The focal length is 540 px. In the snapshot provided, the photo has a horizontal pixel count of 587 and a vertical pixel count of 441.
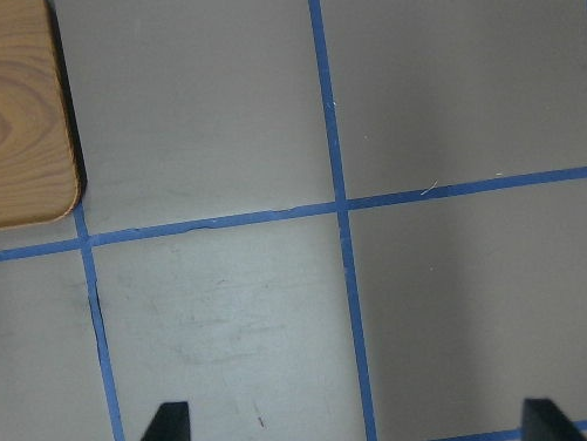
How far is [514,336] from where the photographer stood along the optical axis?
50.4 cm

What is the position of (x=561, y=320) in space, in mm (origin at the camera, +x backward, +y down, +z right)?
(-500, 94, 251)

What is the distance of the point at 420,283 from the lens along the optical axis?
0.50 meters

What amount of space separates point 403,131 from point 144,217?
251 millimetres

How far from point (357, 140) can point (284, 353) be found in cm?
21.2

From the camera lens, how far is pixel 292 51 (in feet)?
1.59

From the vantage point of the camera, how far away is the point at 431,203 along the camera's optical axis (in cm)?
49.3

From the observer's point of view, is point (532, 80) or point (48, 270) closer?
point (532, 80)

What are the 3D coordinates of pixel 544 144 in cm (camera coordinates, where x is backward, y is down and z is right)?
(-48.2, -6.8, 22.7)

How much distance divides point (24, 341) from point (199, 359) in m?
0.17

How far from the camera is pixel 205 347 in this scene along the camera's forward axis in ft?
1.70

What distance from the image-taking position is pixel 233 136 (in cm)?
49.5

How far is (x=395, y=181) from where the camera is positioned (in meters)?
0.49

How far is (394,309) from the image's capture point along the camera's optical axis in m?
0.51

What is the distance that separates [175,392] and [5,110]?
0.998 ft

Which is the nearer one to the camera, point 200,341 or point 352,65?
point 352,65

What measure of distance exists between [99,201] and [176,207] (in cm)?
7.2

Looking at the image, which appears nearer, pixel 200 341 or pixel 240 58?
pixel 240 58

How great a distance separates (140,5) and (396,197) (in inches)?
11.33

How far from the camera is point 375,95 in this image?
0.48 m

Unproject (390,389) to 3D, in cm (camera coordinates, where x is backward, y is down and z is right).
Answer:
(-51.6, 16.1, 9.3)
